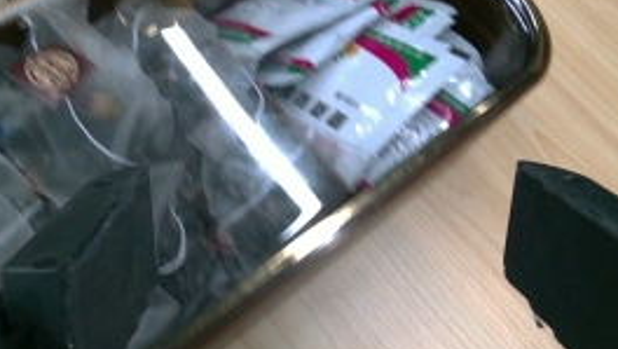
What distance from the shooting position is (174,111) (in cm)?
16.3

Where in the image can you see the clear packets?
(29, 146)

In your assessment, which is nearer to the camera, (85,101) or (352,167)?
(85,101)

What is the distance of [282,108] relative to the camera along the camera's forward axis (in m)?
0.18

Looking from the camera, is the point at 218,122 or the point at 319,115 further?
the point at 319,115

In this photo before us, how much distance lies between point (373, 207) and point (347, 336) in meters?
0.07

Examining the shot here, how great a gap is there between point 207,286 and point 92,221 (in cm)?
8.1

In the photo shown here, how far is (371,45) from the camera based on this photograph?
8.36 inches

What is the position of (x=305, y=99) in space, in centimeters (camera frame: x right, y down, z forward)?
(-0.2, -3.0, 20.0)

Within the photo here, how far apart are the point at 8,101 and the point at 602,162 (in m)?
0.28

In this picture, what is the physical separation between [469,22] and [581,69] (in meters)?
0.11

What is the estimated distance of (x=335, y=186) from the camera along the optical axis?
0.17 meters

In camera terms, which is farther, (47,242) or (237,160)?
(237,160)

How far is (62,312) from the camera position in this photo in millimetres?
62

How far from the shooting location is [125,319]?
0.262 feet

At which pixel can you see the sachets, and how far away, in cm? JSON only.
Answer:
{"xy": [368, 71], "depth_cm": 20.3}

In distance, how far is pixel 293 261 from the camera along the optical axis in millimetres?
144

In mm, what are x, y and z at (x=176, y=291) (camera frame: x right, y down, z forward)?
(-38, 33, 144)

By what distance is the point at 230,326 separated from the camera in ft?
0.45
